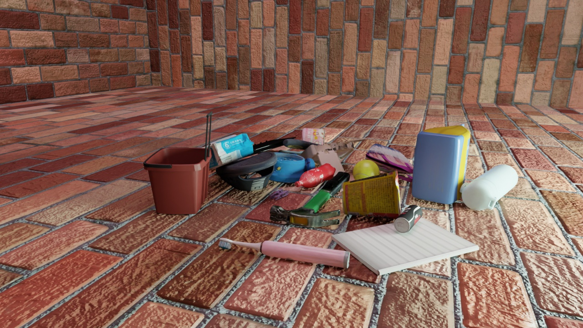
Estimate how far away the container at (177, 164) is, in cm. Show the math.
Endpoints: (210, 112), (158, 213)
Physical size ≈ 23.8 cm
Size in pixels = sqrt((210 - 158)^2 + (213 - 112)^2) = 114 px
Focal length ≈ 420 px
Distance = focal length * physical size / size in pixels = 420 * 23.8 / 114 = 87.7 cm
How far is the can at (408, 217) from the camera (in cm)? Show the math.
Endpoints: (419, 206), (396, 230)
Physical size ≈ 6.2 cm
Size in pixels = sqrt((419 - 396)^2 + (230 - 206)^2) = 33 px
Distance = focal length * physical size / size in pixels = 420 * 6.2 / 33 = 78.9 cm
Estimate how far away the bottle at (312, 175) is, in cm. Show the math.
Endpoints: (294, 185), (335, 169)
Physical size ≈ 10.8 cm
Size in pixels = sqrt((335 - 294)^2 + (185 - 169)^2) = 44 px
Distance = focal length * physical size / size in pixels = 420 * 10.8 / 44 = 103.1 cm
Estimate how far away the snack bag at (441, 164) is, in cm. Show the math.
Endpoints: (446, 126), (436, 202)
Physical size ≈ 18.1 cm
Size in pixels = sqrt((446 - 436)^2 + (202 - 126)^2) = 77 px
Distance = focal length * physical size / size in pixels = 420 * 18.1 / 77 = 98.7 cm
